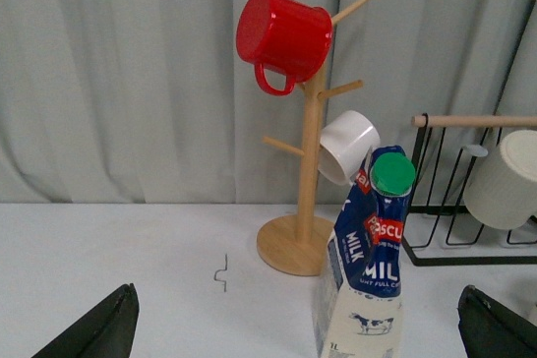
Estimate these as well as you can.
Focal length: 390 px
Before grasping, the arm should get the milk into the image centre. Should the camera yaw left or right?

Right

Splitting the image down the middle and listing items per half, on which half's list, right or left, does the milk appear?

Right

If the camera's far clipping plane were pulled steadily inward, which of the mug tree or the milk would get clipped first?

The mug tree

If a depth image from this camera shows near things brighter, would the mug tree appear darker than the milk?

Yes

